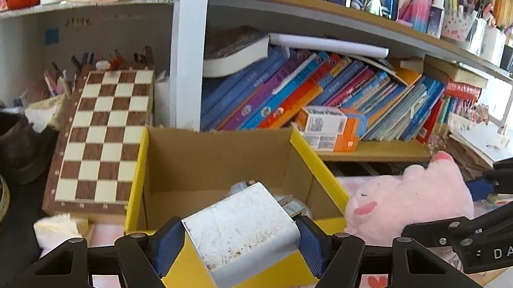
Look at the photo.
Estimate the white block at (245,233)'s real width, not how big it looks in the image. -> 4.7 cm
Which sits in front relative to the camera, the chessboard or the white block at (245,233)? -> the white block
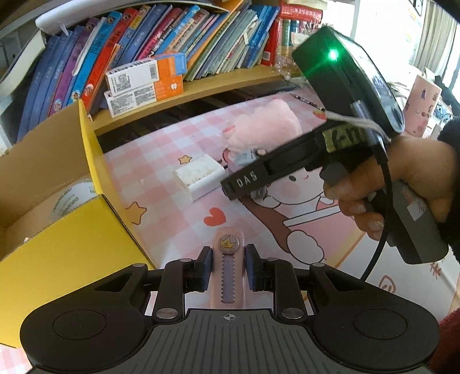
Which sits in front relative to the camera, the pink plush toy or the yellow box? -> the yellow box
